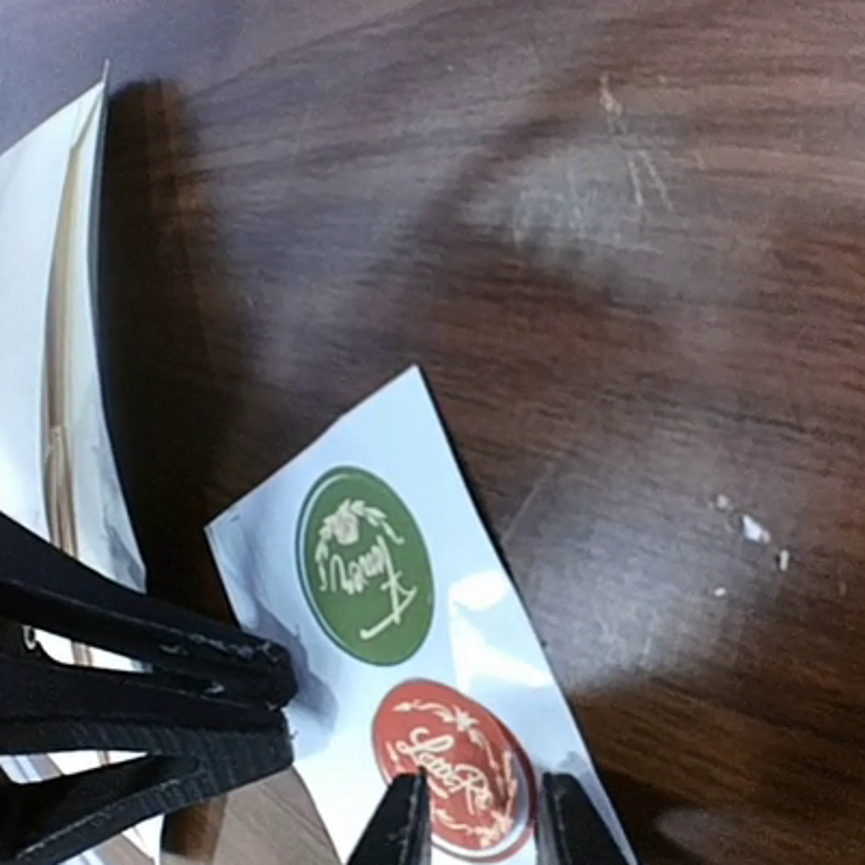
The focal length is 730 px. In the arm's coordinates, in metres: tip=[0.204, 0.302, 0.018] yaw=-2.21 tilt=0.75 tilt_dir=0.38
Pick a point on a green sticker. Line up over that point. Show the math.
Green sticker: at (363, 553)
Spot straight below the gripper: (517, 787)
Gap right in the picture ≈ -0.028 m
Gap up in the picture ≈ 0.033 m
Picture right, in the arm's axes = (cos(yaw), sin(yaw)) = (cos(-2.21), sin(-2.21)) = (-0.597, -0.803)
Picture up, in the arm's axes = (-sin(yaw), cos(yaw)) = (0.803, -0.597)
Move = gap right × picture right + gap up × picture up = -0.028 × (-0.597, -0.803) + 0.033 × (0.803, -0.597) = (0.043, 0.003) m
Goal = tip + move = (0.204, 0.302) + (0.043, 0.003) = (0.247, 0.305) m
Distance to move = √(0.043² + 0.003²) = 0.043 m
Already lined up (within 0.02 m)? 0.043 ≥ 0.02, so no
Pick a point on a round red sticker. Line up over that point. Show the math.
Round red sticker: at (434, 730)
Spot straight below the gripper: (517, 787)
Gap right in the picture ≈ -0.016 m
Gap up in the picture ≈ 0.006 m
Picture right, in the arm's axes = (cos(yaw), sin(yaw)) = (cos(-2.21), sin(-2.21)) = (-0.597, -0.803)
Picture up, in the arm's axes = (-sin(yaw), cos(yaw)) = (0.803, -0.597)
Move = gap right × picture right + gap up × picture up = -0.016 × (-0.597, -0.803) + 0.006 × (0.803, -0.597) = (0.014, 0.009) m
Goal = tip + move = (0.204, 0.302) + (0.014, 0.009) = (0.218, 0.311) m
Distance to move = √(0.014² + 0.009²) = 0.017 m
Already lined up (within 0.02 m)? 0.017 < 0.02, so yes
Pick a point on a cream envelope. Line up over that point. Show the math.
Cream envelope: at (46, 445)
Spot straight below the gripper: (517, 787)
Gap right in the picture ≈ -0.153 m
Gap up in the picture ≈ 0.045 m
Picture right, in the arm's axes = (cos(yaw), sin(yaw)) = (cos(-2.21), sin(-2.21)) = (-0.597, -0.803)
Picture up, in the arm's axes = (-sin(yaw), cos(yaw)) = (0.803, -0.597)
Move = gap right × picture right + gap up × picture up = -0.153 × (-0.597, -0.803) + 0.045 × (0.803, -0.597) = (0.127, 0.096) m
Goal = tip + move = (0.204, 0.302) + (0.127, 0.096) = (0.331, 0.398) m
Distance to move = √(0.127² + 0.096²) = 0.159 m
Already lined up (within 0.02 m)? 0.159 ≥ 0.02, so no
